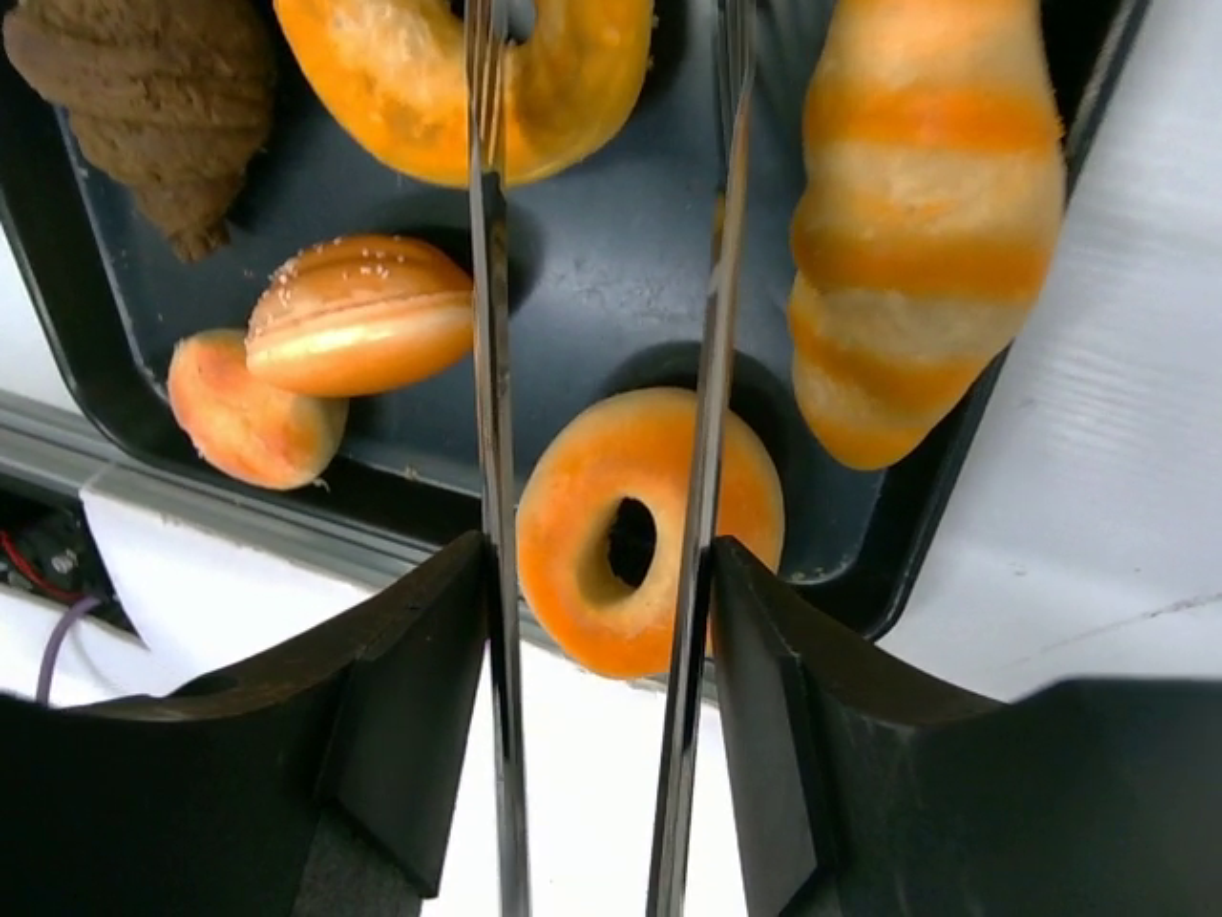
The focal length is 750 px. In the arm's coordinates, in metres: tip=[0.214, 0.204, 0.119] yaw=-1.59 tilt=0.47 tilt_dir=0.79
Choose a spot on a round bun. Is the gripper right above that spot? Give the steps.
Round bun: at (625, 449)
Where the gripper would land: (727, 347)
Gap right in the image ~ -0.021 m
Gap up in the image ~ -0.020 m
Image right, in the arm's axes = (cos(yaw), sin(yaw)) = (cos(-1.59), sin(-1.59)) = (-0.019, -1.000)
Image up, in the arm's axes = (-sin(yaw), cos(yaw)) = (1.000, -0.019)
Move = gap right * image right + gap up * image up = -0.021 * (-0.019, -1.000) + (-0.020) * (1.000, -0.019) = (-0.020, 0.021) m
Target = tip + move = (0.214, 0.204) + (-0.020, 0.021) = (0.194, 0.225) m
Length of the move = sqrt((-0.020)**2 + 0.021**2) = 0.029 m
Lined up (within 0.02 m)? 0.029 >= 0.02, so no
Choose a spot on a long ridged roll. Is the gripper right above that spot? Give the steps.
Long ridged roll: at (927, 220)
Where the gripper would land: (727, 347)
Gap right in the image ~ 0.049 m
Gap up in the image ~ 0.055 m
Image right, in the arm's axes = (cos(yaw), sin(yaw)) = (cos(-1.59), sin(-1.59)) = (-0.019, -1.000)
Image up, in the arm's axes = (-sin(yaw), cos(yaw)) = (1.000, -0.019)
Move = gap right * image right + gap up * image up = 0.049 * (-0.019, -1.000) + 0.055 * (1.000, -0.019) = (0.054, -0.050) m
Target = tip + move = (0.214, 0.204) + (0.054, -0.050) = (0.268, 0.154) m
Length of the move = sqrt(0.054**2 + (-0.050)**2) = 0.074 m
Lined up (within 0.02 m)? 0.074 >= 0.02, so no
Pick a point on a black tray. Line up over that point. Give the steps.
Black tray: at (608, 247)
Where the gripper would land: (727, 347)
Gap right in the image ~ -0.039 m
Gap up in the image ~ 0.028 m
Image right, in the arm's axes = (cos(yaw), sin(yaw)) = (cos(-1.59), sin(-1.59)) = (-0.019, -1.000)
Image up, in the arm's axes = (-sin(yaw), cos(yaw)) = (1.000, -0.019)
Move = gap right * image right + gap up * image up = -0.039 * (-0.019, -1.000) + 0.028 * (1.000, -0.019) = (0.029, 0.038) m
Target = tip + move = (0.214, 0.204) + (0.029, 0.038) = (0.243, 0.242) m
Length of the move = sqrt(0.029**2 + 0.038**2) = 0.048 m
Already lined up (within 0.02 m)? 0.048 >= 0.02, so no
